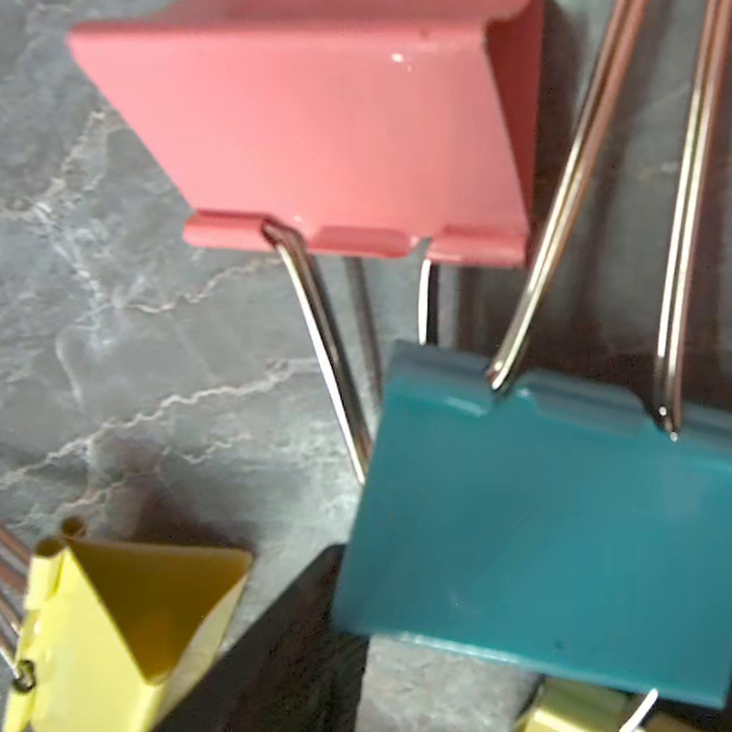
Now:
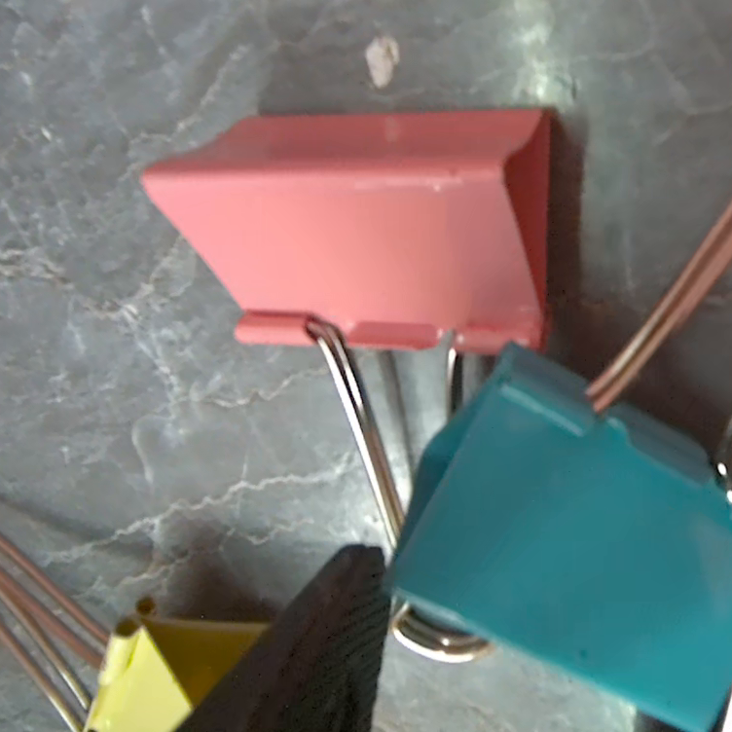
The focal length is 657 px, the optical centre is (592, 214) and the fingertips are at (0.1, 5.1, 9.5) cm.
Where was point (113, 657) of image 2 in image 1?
[36, 579]
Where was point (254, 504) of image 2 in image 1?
[188, 420]
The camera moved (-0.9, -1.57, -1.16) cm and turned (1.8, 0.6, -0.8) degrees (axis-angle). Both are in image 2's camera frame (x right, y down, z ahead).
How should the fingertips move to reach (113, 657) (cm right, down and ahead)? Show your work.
Match in image 1: (36, 579)
Lens distortion: small
Without the rotation = (36, 579) rotated by (-1.8, -0.6, 0.8) degrees = (8, 602)
Disparity in x = 8 - 113 = -105 px
Pixels from centre = 8 - 592 = -584 px
Depth = (focal length × move right - pixels from centre × move ahead) / disparity = (657 × (-0.9) - (-584) × (-1.16)) / (-105) = (-591.3 - 677.44) / (-105) = -1268.74 / (-105) = 12.1 cm
Right of the camera ≈ -8.9 cm
Down from the camera ≈ 7.6 cm
Offset = (right, down, depth) - fingertips = (-8.9, 7.6, 12.1) - (0.1, 5.1, 9.5) = (-9.0, 2.5, 2.6) cm
If I closed now, would that point be between the fingertips? no
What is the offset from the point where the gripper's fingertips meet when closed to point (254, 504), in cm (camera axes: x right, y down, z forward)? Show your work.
Match in image 1: (188, 420)
Lens distortion: small
Without the rotation = (188, 420) rotated by (-1.8, -0.6, 0.8) degrees = (171, 439)
Disparity in x = 171 - 254 = -83 px
Pixels from centre = 171 - 592 = -421 px
Depth = (focal length × move right - pixels from centre × move ahead) / disparity = (657 × (-0.9) - (-421) × (-1.16)) / (-83) = (-591.3 - 488.36) / (-83) = -1079.66 / (-83) = 13.0 cm
Right of the camera ≈ -6.7 cm
Down from the camera ≈ 5.4 cm
Offset = (right, down, depth) - fingertips = (-6.7, 5.4, 13.0) - (0.1, 5.1, 9.5) = (-6.8, 0.3, 3.5) cm
If I closed now, would that point be between the fingertips? no
